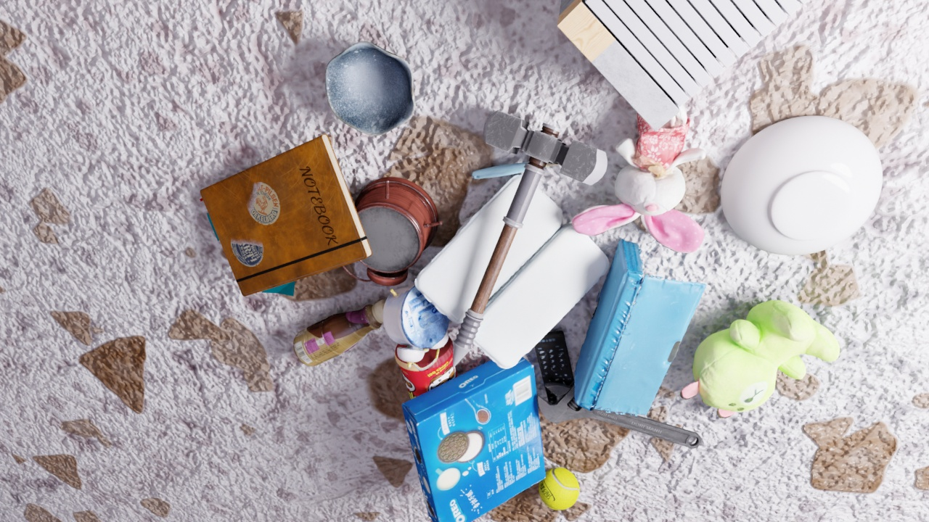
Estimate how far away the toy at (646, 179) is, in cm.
78.7
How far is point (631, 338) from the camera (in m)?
0.853
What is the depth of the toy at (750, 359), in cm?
89.0
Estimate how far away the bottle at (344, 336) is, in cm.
99.4
